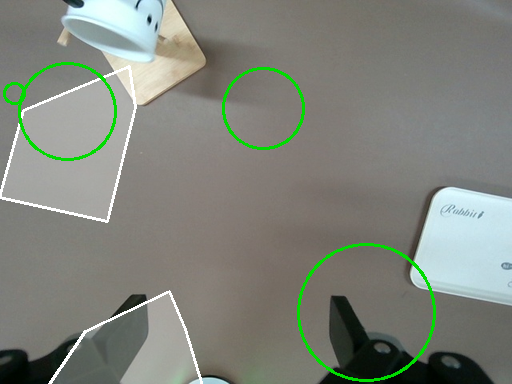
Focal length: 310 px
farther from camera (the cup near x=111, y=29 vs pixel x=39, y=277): pixel x=39, y=277
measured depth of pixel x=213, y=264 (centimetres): 65.9
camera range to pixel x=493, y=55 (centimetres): 57.6
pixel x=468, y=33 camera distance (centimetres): 57.0
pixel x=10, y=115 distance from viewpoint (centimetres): 61.0
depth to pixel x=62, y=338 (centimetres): 69.6
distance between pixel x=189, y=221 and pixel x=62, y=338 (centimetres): 40.8
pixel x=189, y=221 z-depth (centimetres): 64.3
